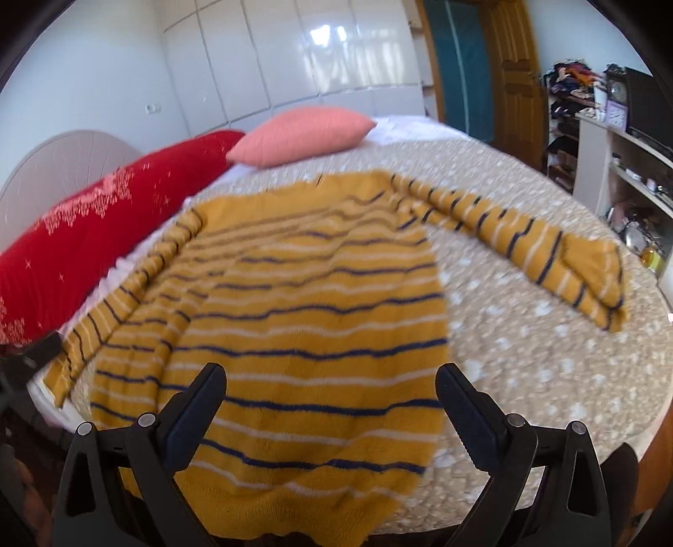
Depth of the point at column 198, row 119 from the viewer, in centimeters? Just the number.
157.6
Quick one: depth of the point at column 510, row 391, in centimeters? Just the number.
14.2
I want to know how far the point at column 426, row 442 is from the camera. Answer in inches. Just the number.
5.2
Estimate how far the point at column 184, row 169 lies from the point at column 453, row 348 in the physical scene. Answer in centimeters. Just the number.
77.0
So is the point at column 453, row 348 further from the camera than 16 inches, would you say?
no
